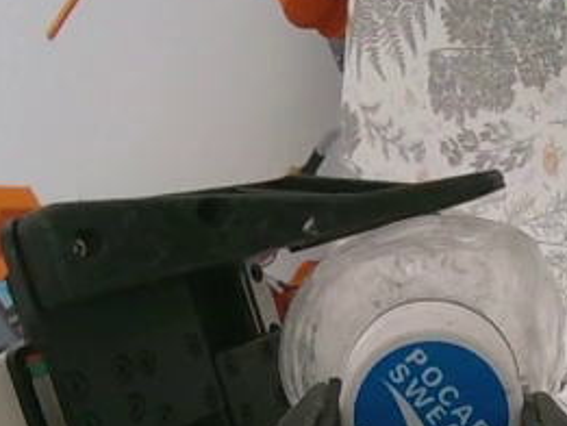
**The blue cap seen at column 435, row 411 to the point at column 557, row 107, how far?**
0.402 m.

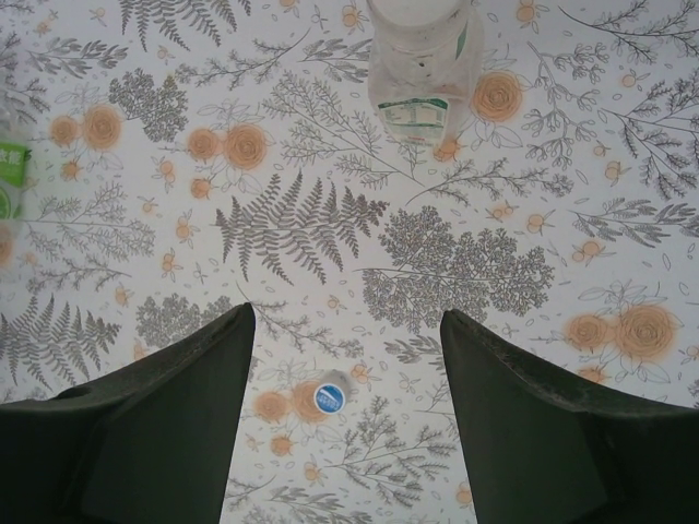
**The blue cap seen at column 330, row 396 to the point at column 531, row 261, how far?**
0.204 m.

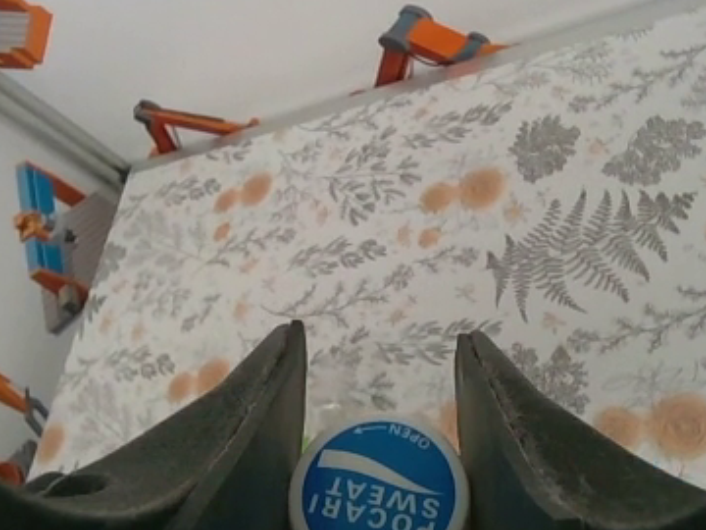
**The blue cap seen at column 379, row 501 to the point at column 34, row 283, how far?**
0.871 m.

